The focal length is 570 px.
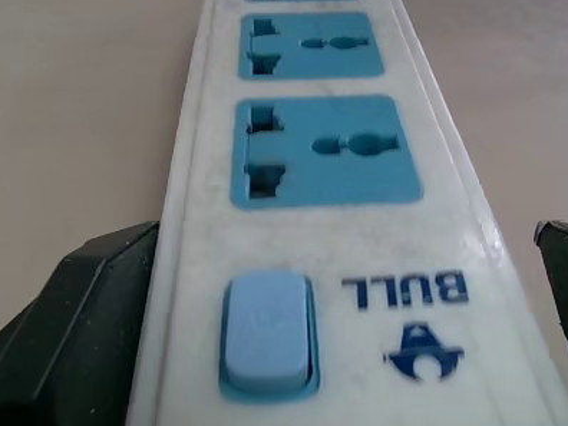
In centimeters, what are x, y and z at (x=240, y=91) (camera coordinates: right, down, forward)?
(-0.9, -2.6, 11.8)

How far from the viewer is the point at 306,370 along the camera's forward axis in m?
0.07

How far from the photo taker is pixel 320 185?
95 millimetres

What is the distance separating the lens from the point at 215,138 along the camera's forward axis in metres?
0.11

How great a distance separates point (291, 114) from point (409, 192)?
0.03 m

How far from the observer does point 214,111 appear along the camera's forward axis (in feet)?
0.37

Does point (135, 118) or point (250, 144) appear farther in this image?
point (135, 118)

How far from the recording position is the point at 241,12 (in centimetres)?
14.6

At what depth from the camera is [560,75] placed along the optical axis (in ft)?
0.59

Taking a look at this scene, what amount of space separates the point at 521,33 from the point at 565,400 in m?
0.17

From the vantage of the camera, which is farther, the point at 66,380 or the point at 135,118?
the point at 135,118

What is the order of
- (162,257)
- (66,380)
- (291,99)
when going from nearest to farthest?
(66,380)
(162,257)
(291,99)

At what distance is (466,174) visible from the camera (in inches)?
3.82

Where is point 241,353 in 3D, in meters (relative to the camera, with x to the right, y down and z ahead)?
(-0.005, 0.017, 0.070)

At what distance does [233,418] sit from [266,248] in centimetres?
2.6

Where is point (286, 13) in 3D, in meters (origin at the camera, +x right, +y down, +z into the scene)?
(0.001, -0.051, 0.143)

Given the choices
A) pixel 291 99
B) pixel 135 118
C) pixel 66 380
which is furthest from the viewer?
pixel 135 118

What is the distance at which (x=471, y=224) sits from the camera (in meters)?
0.09

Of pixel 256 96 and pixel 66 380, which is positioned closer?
pixel 66 380

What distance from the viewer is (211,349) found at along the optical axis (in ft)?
0.24

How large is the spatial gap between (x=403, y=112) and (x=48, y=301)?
0.240 feet

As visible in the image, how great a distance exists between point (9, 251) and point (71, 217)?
1.6 centimetres

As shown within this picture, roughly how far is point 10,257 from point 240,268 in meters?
0.07
